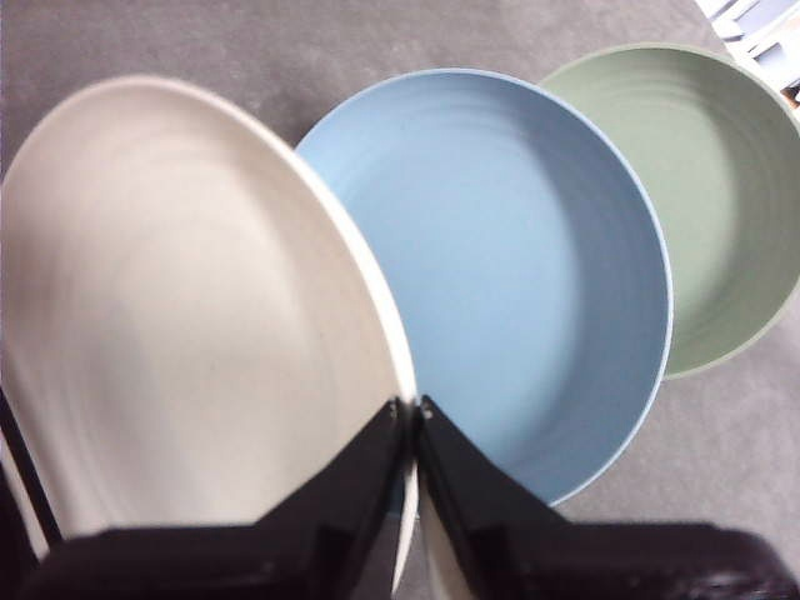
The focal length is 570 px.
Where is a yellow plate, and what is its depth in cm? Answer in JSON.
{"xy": [189, 314], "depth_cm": 18.6}
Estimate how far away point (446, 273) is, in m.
0.279
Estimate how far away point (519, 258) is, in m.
0.260
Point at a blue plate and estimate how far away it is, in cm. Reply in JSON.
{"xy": [525, 276], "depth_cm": 25.9}
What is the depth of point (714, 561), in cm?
5.3
